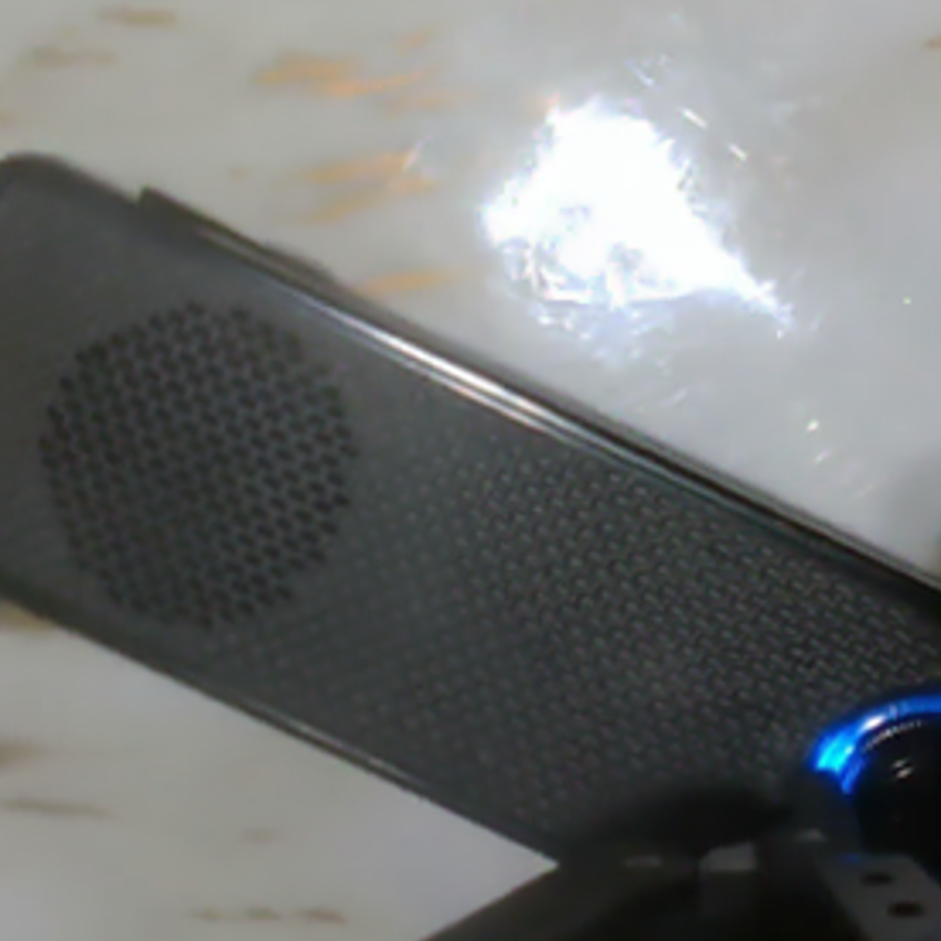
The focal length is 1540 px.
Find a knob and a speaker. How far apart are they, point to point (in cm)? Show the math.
Knob: at (925, 755), depth ≈ 21.7 cm
Speaker: at (298, 550), depth ≈ 22.8 cm
Offset across the image ≈ 9.5 cm
Depth offset = 22.8 - 21.7 = 1.1 cm
Straight-line distance = sqrt(offset across the image^2 + depth offset^2) = sqrt(9.5^2 + 1.1^2) = 9.6 cm
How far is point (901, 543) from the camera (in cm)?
26.8
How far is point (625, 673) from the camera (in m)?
0.229
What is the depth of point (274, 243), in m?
0.272
